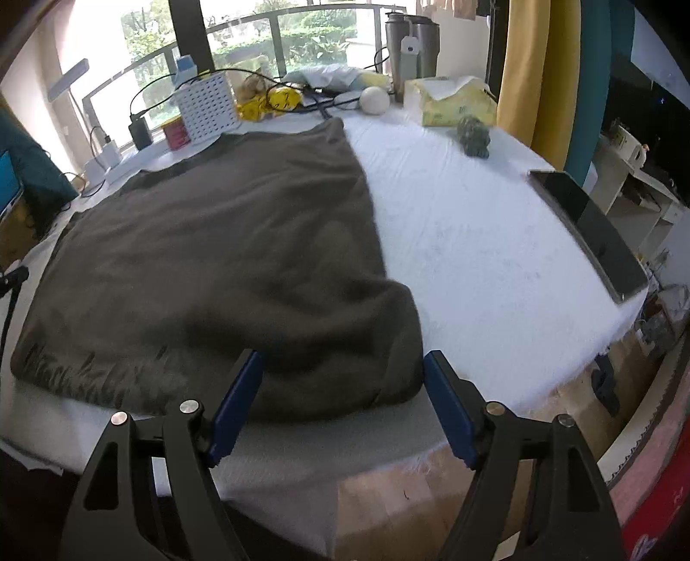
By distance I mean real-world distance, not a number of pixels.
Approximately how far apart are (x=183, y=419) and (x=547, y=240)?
24.5cm

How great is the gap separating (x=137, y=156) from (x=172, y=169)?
0.652ft

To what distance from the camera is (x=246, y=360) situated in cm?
9.8

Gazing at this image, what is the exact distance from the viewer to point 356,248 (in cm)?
16.4

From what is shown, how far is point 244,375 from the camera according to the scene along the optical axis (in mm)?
90

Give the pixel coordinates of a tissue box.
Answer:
[453, 102]

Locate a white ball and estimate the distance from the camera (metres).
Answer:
(374, 100), 0.300 metres

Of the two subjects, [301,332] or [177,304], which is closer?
[301,332]

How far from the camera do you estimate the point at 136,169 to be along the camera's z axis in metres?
0.369

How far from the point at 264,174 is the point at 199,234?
0.278 feet

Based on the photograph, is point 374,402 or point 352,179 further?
point 352,179

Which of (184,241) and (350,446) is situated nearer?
(350,446)

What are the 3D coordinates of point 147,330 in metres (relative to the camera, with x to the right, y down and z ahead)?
(-0.136, 0.032, 0.148)

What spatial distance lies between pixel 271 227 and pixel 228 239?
0.120ft

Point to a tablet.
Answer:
(591, 229)

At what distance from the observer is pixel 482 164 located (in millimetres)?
226

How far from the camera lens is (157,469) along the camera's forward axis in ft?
0.326

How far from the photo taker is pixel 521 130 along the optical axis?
1.362 feet

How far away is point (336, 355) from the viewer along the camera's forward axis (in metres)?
0.125

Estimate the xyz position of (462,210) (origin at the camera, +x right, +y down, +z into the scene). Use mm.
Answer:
(95, -58, 187)
